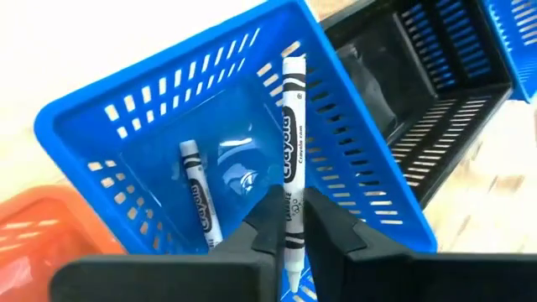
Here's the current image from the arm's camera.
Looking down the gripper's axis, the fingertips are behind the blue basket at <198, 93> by 1.7 inches.
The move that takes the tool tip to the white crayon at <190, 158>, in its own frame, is 2.0 inches left, 0.2 inches up and 1.3 inches forward.
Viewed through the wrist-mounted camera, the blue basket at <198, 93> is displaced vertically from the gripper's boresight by 1.4 inches up.
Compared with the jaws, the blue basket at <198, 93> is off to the left.
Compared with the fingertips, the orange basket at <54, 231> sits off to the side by 4.1 inches left.
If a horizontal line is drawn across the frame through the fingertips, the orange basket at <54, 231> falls below it.
